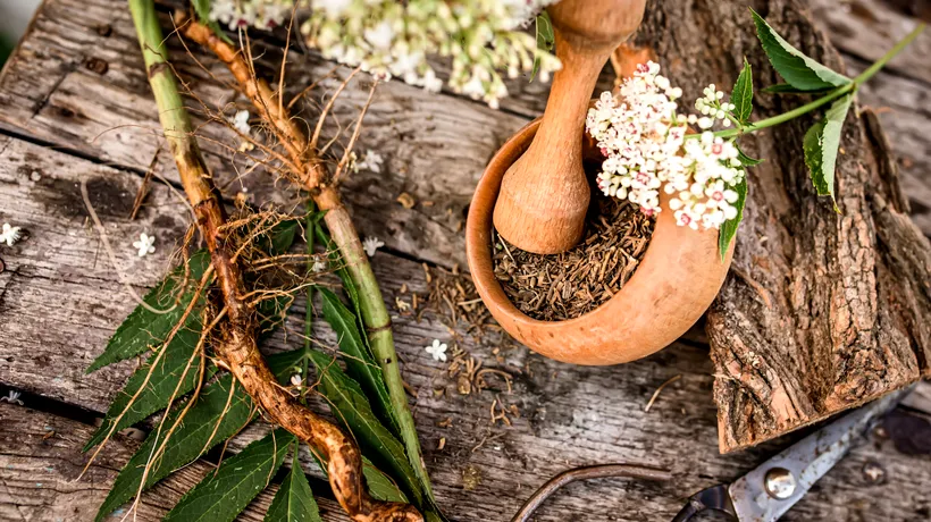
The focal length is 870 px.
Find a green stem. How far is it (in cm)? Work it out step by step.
Position in the image: (378, 329)
Opposite edges: (337, 207), (430, 499)
Apparent size = √((430 - 337)² + (499 - 207)²) = 306 px
Actual size ≈ 13.8 cm
Depth = focal length × actual size / apparent size = 870 × 13.8 / 306 = 39.2 cm
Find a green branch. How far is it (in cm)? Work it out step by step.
Position in the image: (824, 97)
Opposite edges: (688, 137), (924, 26)
Apparent size = √((924 - 688)² + (137 - 26)²) = 261 px
Actual size ≈ 10.2 cm
Depth = focal length × actual size / apparent size = 870 × 10.2 / 261 = 34.0 cm
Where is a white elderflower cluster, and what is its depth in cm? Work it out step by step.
Position in the image: (665, 151)
Opposite edges: (604, 92), (734, 217)
Apparent size = √((734 - 604)² + (217 - 92)²) = 180 px
Actual size ≈ 6.6 cm
Depth = focal length × actual size / apparent size = 870 × 6.6 / 180 = 31.9 cm
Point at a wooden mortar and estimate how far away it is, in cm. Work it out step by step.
Position in the image: (622, 316)
Opposite edges: (466, 243), (704, 311)
Apparent size = √((704 - 466)² + (311 - 243)²) = 248 px
Actual size ≈ 9.5 cm
Depth = focal length × actual size / apparent size = 870 × 9.5 / 248 = 33.3 cm
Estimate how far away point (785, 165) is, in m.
0.406
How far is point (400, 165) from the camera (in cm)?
43.1
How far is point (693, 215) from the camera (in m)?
0.308
